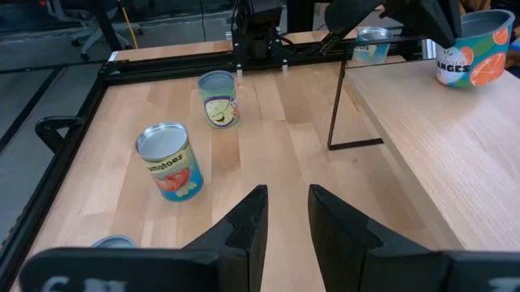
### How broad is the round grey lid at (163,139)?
6.5 centimeters

